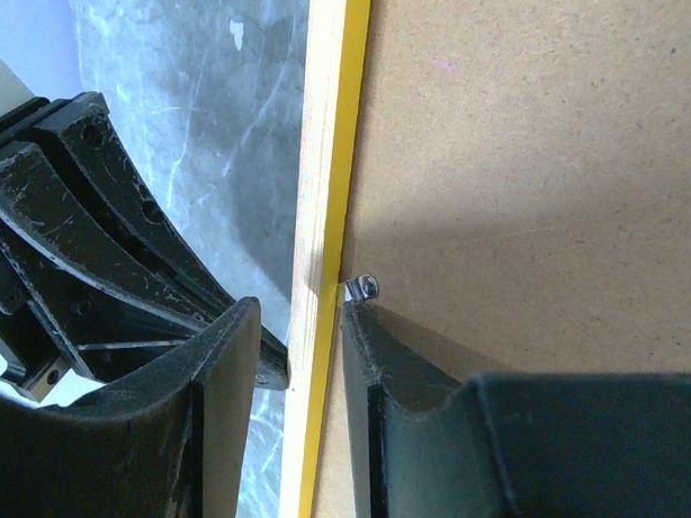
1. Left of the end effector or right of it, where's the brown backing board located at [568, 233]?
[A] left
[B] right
B
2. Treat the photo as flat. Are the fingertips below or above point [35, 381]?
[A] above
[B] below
A
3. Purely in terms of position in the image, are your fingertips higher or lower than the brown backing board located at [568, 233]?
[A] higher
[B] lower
B
